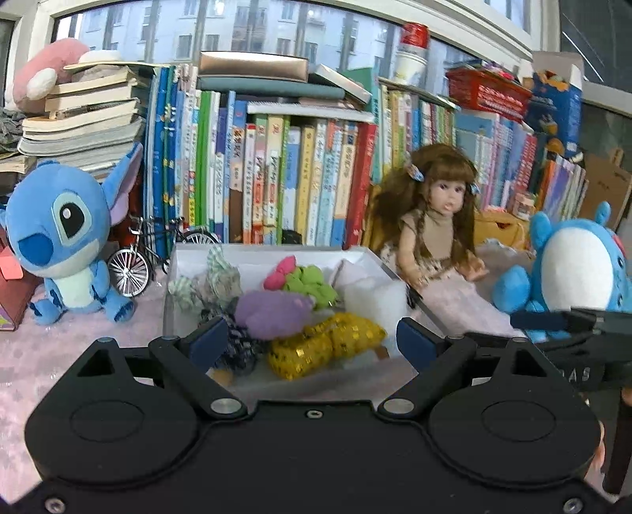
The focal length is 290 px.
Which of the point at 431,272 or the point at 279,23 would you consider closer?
the point at 431,272

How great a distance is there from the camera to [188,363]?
0.08m

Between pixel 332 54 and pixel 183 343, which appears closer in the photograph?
pixel 183 343

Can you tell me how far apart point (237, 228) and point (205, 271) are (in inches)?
4.44

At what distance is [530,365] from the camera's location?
0.07 metres

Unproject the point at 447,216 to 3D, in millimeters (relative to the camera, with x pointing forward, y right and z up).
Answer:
(430, 211, 52)

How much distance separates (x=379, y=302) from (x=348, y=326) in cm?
4.2

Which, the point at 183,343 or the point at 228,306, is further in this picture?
the point at 228,306

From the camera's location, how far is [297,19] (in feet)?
1.79

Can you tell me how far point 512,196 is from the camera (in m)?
0.63

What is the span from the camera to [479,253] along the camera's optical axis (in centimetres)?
55.1

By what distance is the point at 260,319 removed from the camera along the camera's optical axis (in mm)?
256

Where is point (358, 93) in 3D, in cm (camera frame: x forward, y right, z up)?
(42.1, 7.1, 25.0)

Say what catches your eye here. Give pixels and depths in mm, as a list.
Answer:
- blue Stitch plush (63, 237): 210 mm

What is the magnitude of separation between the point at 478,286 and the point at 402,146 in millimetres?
294

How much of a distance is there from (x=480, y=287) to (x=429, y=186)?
0.21 m

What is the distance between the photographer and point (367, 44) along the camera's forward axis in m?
0.61

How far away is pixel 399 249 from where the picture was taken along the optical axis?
439 millimetres
